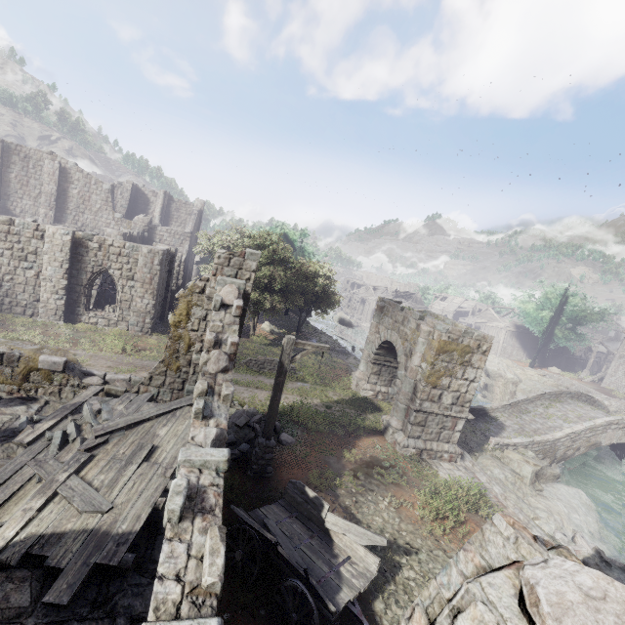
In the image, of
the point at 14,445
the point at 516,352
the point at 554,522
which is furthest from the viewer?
the point at 516,352

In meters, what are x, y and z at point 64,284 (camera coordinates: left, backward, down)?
(15.13, -19.09, -1.70)

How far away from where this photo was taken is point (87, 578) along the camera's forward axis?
5.20m

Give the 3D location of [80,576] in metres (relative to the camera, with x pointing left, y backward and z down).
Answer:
(3.66, -4.93, 4.17)

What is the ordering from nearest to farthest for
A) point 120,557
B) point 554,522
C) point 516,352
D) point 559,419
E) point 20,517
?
point 120,557
point 20,517
point 554,522
point 559,419
point 516,352

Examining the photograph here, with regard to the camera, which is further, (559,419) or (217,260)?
(559,419)

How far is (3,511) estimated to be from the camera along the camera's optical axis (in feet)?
19.1

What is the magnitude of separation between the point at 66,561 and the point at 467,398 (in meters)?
14.1

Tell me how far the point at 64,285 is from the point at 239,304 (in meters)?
17.1

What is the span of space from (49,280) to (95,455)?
16.9m

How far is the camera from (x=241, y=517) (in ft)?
23.4

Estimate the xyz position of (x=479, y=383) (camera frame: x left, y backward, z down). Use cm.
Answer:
(-2104, -3925, 889)

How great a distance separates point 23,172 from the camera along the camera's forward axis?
3316 centimetres

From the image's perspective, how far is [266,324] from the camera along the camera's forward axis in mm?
30844

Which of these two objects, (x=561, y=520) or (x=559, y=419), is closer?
(x=561, y=520)

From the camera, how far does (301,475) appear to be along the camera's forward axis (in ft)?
35.5

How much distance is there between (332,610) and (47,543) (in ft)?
16.8

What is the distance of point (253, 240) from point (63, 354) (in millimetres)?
15200

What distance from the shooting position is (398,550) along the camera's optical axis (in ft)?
27.8

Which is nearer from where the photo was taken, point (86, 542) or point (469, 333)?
point (86, 542)

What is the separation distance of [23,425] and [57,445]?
165 cm

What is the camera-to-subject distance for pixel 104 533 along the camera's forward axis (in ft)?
18.1

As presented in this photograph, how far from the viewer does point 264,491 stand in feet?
31.7
